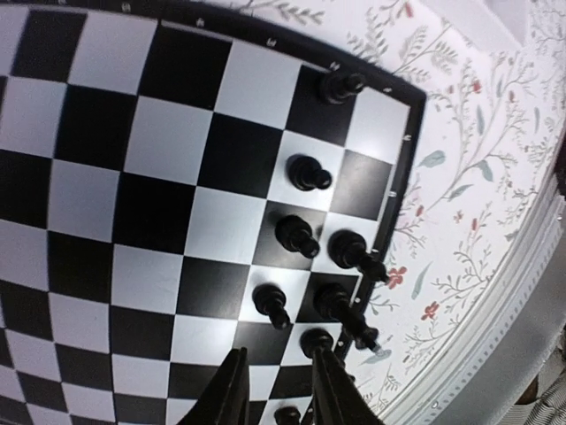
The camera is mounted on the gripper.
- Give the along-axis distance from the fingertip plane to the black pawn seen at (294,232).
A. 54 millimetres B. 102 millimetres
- A
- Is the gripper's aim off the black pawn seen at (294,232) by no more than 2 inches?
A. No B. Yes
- B
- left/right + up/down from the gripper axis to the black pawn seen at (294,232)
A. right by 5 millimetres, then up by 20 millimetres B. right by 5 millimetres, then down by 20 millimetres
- A
